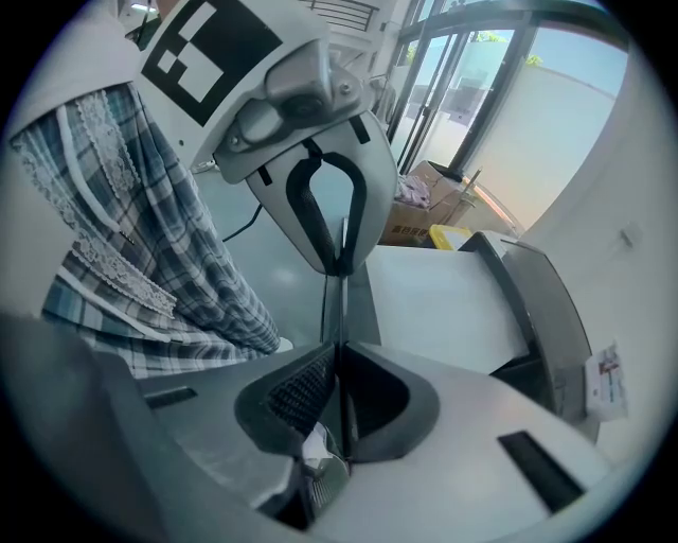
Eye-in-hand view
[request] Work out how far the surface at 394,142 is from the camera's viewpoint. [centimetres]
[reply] That's 229.1 cm.
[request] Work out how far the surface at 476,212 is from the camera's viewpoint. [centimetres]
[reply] That's 118.0 cm.
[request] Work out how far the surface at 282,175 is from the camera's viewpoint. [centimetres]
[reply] That's 9.8 cm.
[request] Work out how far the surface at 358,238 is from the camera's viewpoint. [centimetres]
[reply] That's 12.0 cm.
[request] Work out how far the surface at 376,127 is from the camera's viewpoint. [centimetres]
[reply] That's 7.5 cm.
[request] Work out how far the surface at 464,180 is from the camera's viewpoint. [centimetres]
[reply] That's 104.5 cm.
